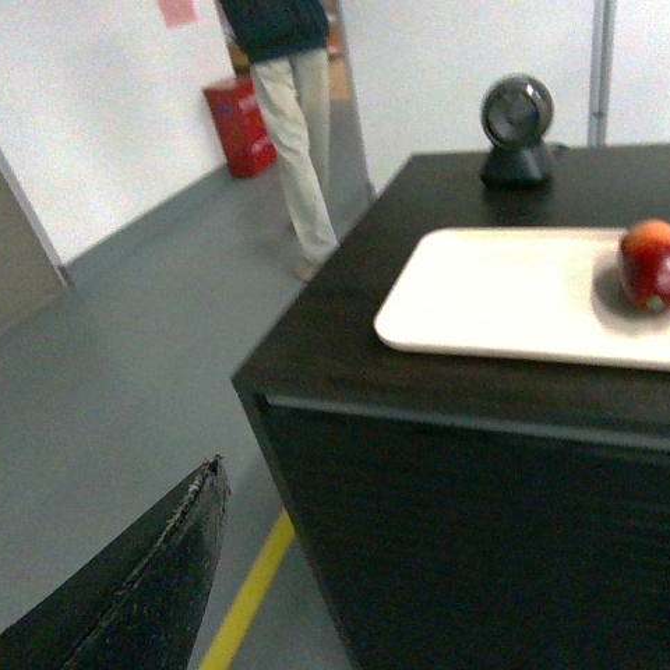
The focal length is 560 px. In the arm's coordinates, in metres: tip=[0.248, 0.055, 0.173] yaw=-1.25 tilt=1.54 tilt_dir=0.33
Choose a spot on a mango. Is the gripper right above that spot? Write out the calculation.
Mango: pixel (655, 261)
Spot straight below the gripper: below the picture
Gap right in the picture ≈ 0.180 m
Gap up in the picture ≈ 0.343 m
Picture right, in the arm's axes = (cos(yaw), sin(yaw)) = (cos(-1.25), sin(-1.25)) = (0.315, -0.949)
Picture up, in the arm's axes = (-sin(yaw), cos(yaw)) = (0.949, 0.315)
Move = gap right * picture right + gap up * picture up = 0.180 * (0.315, -0.949) + 0.343 * (0.949, 0.315) = (0.382, -0.063) m
New position = tip + move = (0.248, 0.055) + (0.382, -0.063) = (0.630, -0.008) m
Length of the move = sqrt(0.382^2 + (-0.063)^2) = 0.387 m
Lined up (within 0.02 m)? 0.387 >= 0.02, so no
